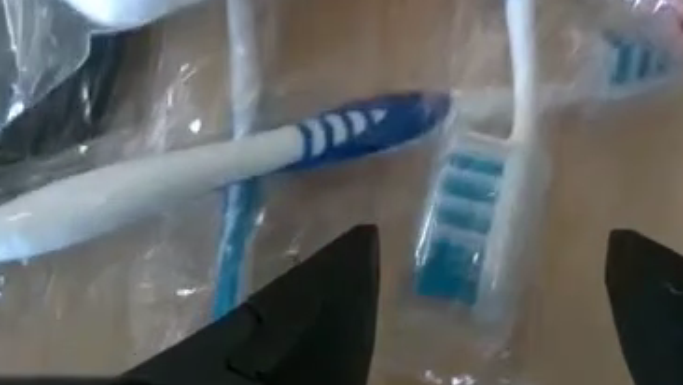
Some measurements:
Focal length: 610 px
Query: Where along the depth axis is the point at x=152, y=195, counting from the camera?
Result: 121 millimeters
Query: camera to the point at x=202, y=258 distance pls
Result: 129 millimeters
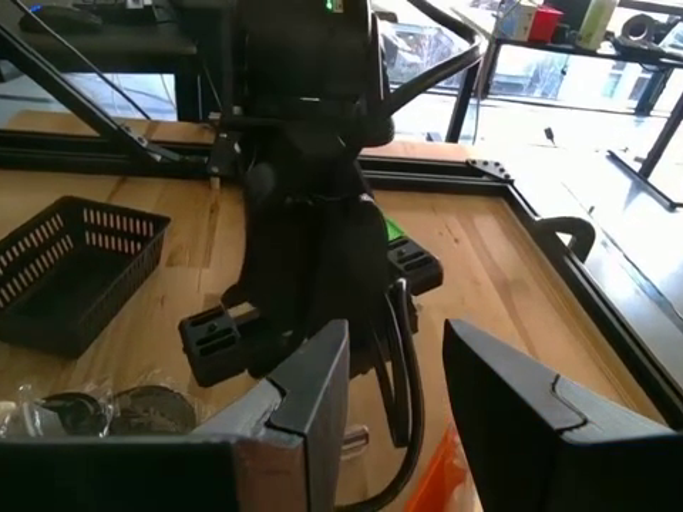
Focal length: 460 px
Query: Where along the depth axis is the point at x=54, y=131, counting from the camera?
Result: 633 millimeters
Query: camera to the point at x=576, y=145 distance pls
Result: 3381 millimeters
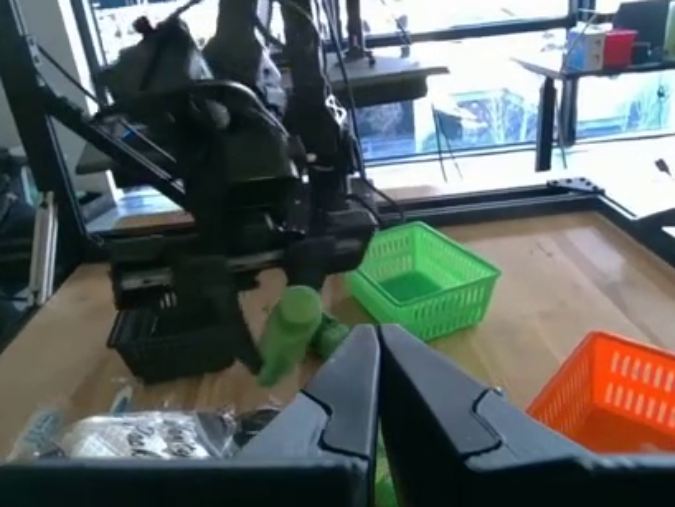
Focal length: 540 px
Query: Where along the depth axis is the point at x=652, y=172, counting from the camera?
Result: 3302 millimeters
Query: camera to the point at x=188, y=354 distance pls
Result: 463 millimeters
